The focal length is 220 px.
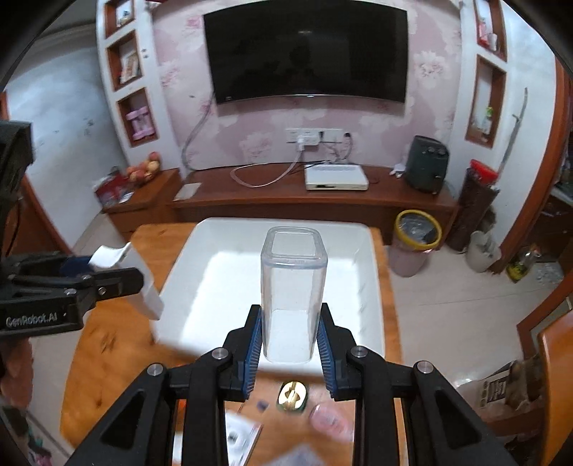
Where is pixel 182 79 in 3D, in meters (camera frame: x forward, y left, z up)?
(0.843, 0.607, 0.974)

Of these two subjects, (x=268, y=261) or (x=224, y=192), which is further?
(x=224, y=192)

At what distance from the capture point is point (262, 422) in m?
0.228

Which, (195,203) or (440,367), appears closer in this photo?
(440,367)

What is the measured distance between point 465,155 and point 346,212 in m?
0.888

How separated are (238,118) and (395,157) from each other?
0.953 meters

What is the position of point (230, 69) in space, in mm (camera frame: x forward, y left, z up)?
(797, 303, 929)

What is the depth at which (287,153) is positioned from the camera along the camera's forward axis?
122.5 cm

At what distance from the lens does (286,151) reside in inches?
47.63

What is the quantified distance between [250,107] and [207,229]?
3.208 feet

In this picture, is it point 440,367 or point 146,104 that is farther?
point 146,104

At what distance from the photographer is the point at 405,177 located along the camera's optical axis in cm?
107.7

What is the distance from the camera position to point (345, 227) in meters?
0.350

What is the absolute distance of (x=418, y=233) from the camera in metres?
0.950

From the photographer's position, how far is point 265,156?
1.247 metres

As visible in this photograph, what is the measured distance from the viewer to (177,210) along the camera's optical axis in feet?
3.725

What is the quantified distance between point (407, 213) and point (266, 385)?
1028 millimetres
